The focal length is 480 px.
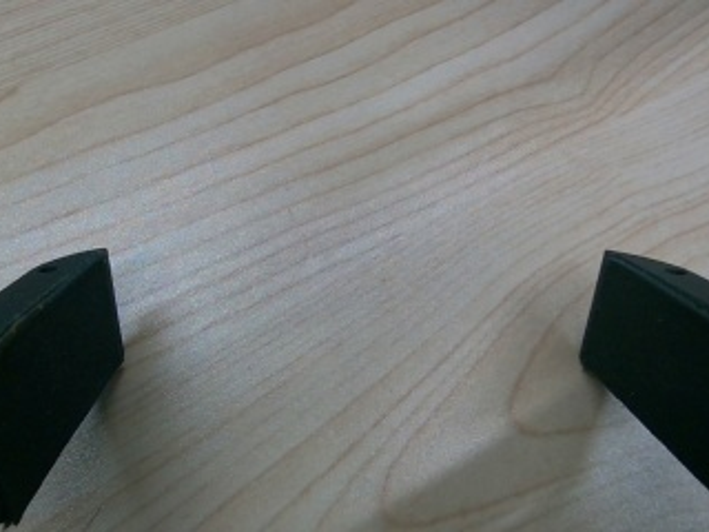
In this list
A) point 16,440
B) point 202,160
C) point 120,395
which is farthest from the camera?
point 202,160

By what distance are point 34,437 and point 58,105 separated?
0.131m

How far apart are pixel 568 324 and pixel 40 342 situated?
0.428 ft

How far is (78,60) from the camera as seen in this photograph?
0.532ft

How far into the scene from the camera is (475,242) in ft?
0.489

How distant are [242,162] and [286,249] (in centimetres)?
3.4

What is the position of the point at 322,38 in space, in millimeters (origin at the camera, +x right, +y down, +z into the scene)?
(-12, -84, 177)

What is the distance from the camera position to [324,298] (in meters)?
0.137

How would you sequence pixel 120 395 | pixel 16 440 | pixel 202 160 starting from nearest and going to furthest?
1. pixel 16 440
2. pixel 120 395
3. pixel 202 160

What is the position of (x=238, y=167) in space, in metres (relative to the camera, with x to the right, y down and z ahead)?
(-0.038, -0.032, 0.151)

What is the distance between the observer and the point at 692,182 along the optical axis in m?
0.165

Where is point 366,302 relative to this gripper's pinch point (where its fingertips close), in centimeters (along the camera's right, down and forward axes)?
(0.3, 0.4, 2.5)

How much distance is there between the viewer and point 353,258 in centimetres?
14.3

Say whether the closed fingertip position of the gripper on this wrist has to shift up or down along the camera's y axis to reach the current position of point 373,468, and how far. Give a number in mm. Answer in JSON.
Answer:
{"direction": "down", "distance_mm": 44}

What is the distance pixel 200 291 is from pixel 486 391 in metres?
0.083

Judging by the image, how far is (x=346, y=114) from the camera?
16.4cm

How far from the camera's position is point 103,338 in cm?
8.7

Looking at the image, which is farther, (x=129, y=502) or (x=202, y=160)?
(x=202, y=160)

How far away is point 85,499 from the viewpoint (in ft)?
0.325

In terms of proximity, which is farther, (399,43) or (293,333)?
(399,43)

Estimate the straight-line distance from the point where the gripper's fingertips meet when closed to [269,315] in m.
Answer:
0.033

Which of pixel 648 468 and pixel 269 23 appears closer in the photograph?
pixel 648 468

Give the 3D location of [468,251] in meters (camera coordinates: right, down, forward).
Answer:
(0.034, -0.004, 0.148)

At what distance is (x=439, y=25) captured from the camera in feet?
0.609

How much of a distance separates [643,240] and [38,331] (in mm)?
162

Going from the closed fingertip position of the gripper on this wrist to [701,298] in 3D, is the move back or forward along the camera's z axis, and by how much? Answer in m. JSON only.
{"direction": "back", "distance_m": 0.037}

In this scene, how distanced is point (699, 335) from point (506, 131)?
0.107 meters
